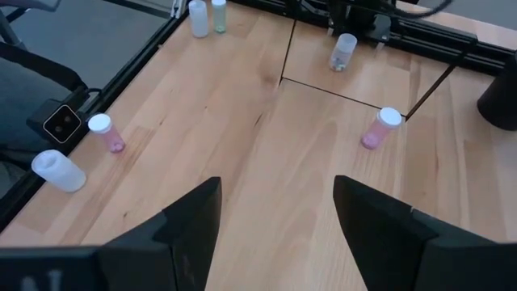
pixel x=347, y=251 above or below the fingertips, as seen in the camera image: below
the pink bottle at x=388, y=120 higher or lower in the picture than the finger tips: higher
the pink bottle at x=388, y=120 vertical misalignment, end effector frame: 3 cm down
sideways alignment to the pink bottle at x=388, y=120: 14 cm right
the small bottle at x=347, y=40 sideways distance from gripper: 15 cm right
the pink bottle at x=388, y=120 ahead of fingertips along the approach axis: 20 cm
